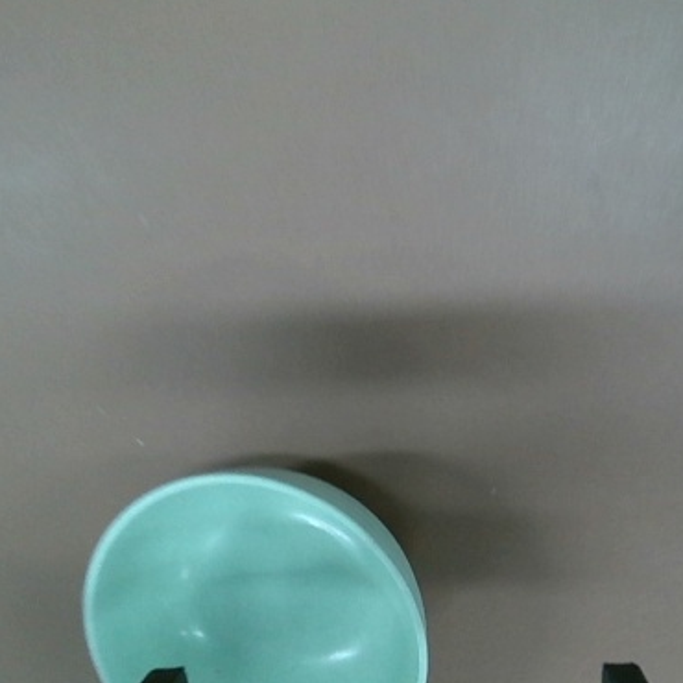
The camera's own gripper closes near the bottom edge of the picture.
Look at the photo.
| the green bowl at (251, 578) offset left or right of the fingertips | 7 centimetres to the left |
